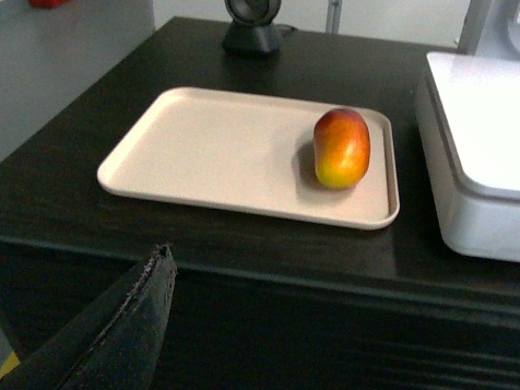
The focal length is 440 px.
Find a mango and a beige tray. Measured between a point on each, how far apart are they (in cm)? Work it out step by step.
Mango: pixel (341, 134), depth ≈ 44.5 cm
Beige tray: pixel (232, 151), depth ≈ 49.9 cm
Gap across the image ≈ 12.1 cm
Depth gap = 49.9 - 44.5 = 5.4 cm
Total distance = √(gap across the image² + depth gap²) = √(12.1² + 5.4²) = 13.3 cm
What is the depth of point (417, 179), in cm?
48.3
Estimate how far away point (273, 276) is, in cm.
37.9
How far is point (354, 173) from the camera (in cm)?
43.3
